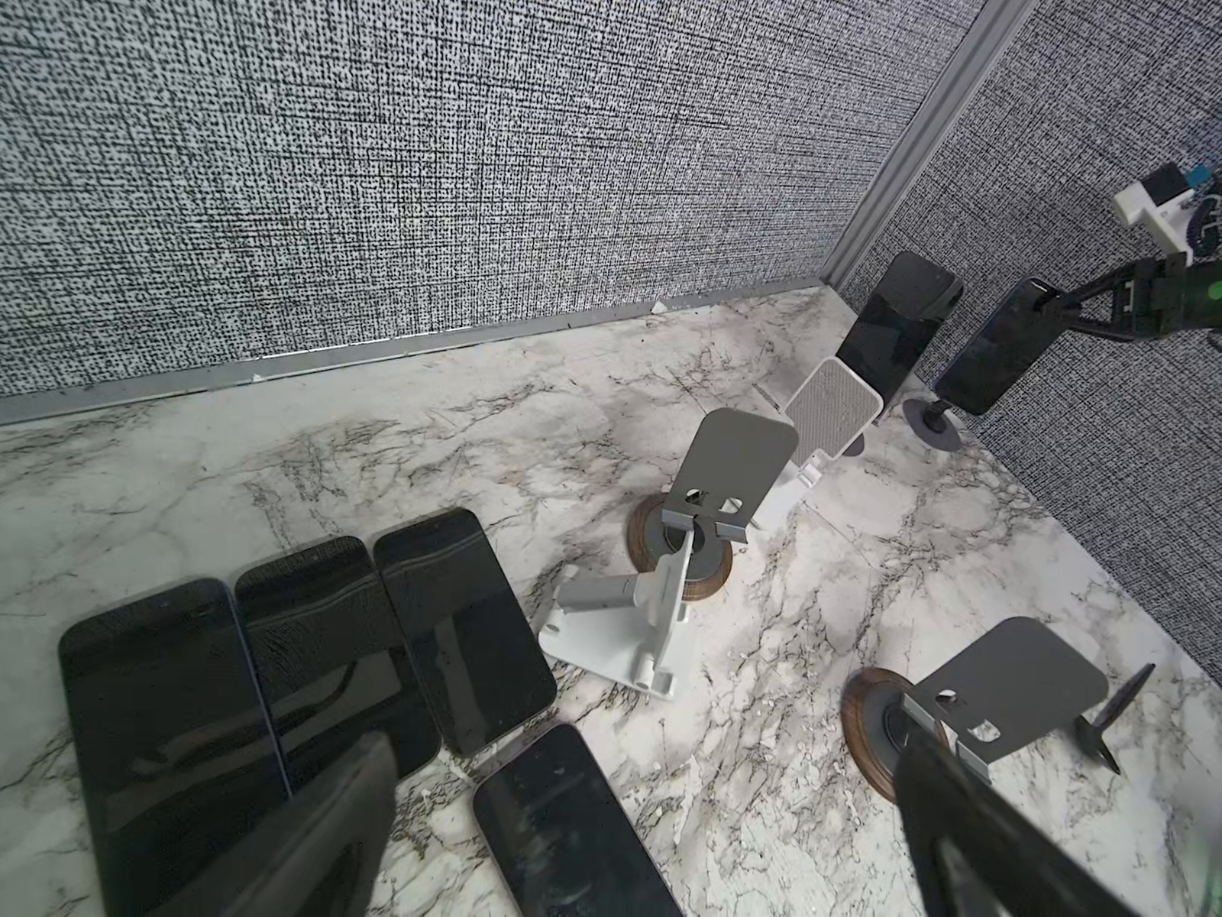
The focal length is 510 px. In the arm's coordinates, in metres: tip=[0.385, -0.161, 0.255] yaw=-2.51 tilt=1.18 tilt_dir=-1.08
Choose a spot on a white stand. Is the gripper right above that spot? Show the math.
White stand: at (619, 622)
Going straight down, the gripper lands at: (496, 869)
Offset right in the picture ≈ 0.064 m
Offset up in the picture ≈ 0.135 m
Picture right, in the arm's axes = (cos(yaw), sin(yaw)) = (cos(-2.51), sin(-2.51)) = (-0.807, -0.590)
Picture up, in the arm's axes = (-sin(yaw), cos(yaw)) = (0.590, -0.807)
Move = offset right * picture right + offset up * picture up = 0.064 * (-0.807, -0.590) + 0.135 * (0.590, -0.807) = (0.028, -0.147) m
New position = tip + move = (0.385, -0.161) + (0.028, -0.147) = (0.413, -0.308) m
Distance to move = sqrt(0.028^2 + (-0.147)^2) = 0.150 m
Lined up (within 0.02 m)? 0.150 >= 0.02, so no
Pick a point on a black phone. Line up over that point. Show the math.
Black phone: at (171, 730)
Going straight down, the gripper lands at: (496, 869)
Offset right in the picture ≈ -0.170 m
Offset up in the picture ≈ 0.052 m
Picture right, in the arm's axes = (cos(yaw), sin(yaw)) = (cos(-2.51), sin(-2.51)) = (-0.807, -0.590)
Picture up, in the arm's axes = (-sin(yaw), cos(yaw)) = (0.590, -0.807)
Move = offset right * picture right + offset up * picture up = -0.170 * (-0.807, -0.590) + 0.052 * (0.590, -0.807) = (0.168, 0.058) m
New position = tip + move = (0.385, -0.161) + (0.168, 0.058) = (0.553, -0.103) m
Distance to move = sqrt(0.168^2 + 0.058^2) = 0.178 m
Lined up before the move (within 0.02 m)? 0.178 >= 0.02, so no
